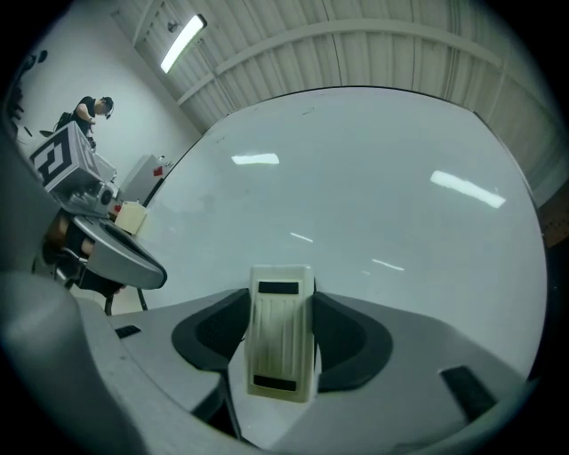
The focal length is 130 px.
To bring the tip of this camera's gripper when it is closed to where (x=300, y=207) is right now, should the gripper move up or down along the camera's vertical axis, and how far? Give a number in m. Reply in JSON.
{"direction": "up", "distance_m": 0.076}

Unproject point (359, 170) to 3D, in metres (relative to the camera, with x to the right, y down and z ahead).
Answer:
(0.096, -0.074, 0.153)

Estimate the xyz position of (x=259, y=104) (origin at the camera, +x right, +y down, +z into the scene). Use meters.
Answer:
(-0.123, -0.580, 0.499)

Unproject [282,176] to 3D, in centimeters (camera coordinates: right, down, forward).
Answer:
(-0.5, -7.6, 19.4)

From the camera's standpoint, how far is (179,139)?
1939 millimetres

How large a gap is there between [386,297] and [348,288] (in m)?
0.034

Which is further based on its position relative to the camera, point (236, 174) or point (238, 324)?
point (236, 174)

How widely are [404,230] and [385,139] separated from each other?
15.9cm

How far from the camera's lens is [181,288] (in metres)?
0.167

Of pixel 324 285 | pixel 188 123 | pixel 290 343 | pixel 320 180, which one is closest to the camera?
pixel 290 343

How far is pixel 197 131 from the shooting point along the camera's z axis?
7.117 feet

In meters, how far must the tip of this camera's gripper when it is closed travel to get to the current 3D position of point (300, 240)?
0.056

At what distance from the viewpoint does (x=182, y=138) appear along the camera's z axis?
1.985m

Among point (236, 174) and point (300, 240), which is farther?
point (236, 174)

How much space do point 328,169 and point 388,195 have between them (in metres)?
0.083

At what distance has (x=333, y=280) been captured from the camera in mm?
111

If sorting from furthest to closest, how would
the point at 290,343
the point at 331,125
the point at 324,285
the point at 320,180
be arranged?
1. the point at 331,125
2. the point at 320,180
3. the point at 324,285
4. the point at 290,343

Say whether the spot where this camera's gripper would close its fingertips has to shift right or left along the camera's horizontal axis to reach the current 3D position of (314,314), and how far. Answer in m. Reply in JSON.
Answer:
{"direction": "right", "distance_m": 0.028}

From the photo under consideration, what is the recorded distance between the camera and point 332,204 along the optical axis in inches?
5.71

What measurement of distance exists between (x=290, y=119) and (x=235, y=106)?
2289 mm

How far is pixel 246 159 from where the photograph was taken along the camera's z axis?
10.09 inches

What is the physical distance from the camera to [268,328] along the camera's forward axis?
8.4cm

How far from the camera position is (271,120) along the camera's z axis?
0.324 m

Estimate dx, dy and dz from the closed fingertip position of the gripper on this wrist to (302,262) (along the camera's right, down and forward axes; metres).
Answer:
(0.024, -0.018, 0.022)

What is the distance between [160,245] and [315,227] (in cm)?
34.0

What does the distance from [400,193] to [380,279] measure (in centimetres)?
9.9

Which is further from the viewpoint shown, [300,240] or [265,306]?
[300,240]
